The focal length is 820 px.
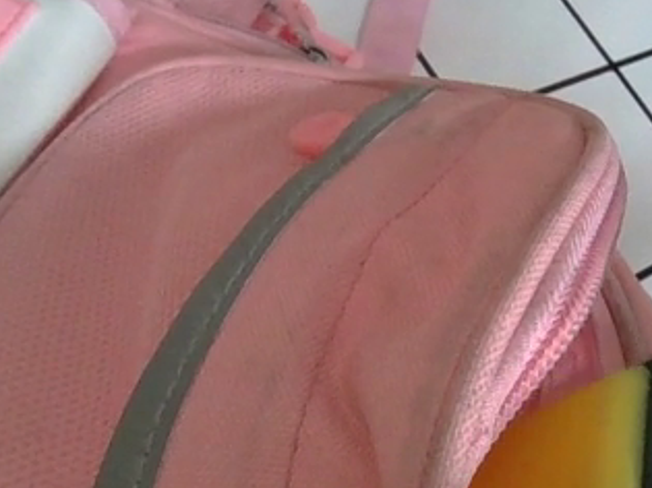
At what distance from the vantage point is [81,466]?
162mm

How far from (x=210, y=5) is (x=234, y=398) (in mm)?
197

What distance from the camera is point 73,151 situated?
21.4cm

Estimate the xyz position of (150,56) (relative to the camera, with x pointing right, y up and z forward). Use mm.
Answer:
(-53, 57, 255)

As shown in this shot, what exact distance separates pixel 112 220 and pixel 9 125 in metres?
0.041

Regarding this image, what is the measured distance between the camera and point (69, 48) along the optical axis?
0.234 meters

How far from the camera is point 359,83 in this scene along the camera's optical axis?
24.1 centimetres

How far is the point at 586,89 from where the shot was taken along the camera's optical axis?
15.64 inches

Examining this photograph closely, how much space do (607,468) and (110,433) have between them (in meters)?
0.107

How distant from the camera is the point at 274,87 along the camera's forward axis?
23.8 cm

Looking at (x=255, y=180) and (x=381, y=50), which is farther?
(x=381, y=50)

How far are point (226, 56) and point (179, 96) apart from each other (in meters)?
0.022

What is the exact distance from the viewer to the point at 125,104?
228 mm

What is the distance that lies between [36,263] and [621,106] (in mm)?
305

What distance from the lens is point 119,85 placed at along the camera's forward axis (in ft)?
0.764

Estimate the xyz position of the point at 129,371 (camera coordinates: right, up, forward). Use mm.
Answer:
(-41, -27, 174)

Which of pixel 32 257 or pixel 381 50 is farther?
pixel 381 50

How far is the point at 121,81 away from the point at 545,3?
0.262 m

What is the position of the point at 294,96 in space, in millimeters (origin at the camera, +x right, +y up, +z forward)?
(-8, 42, 236)

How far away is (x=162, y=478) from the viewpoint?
154 millimetres
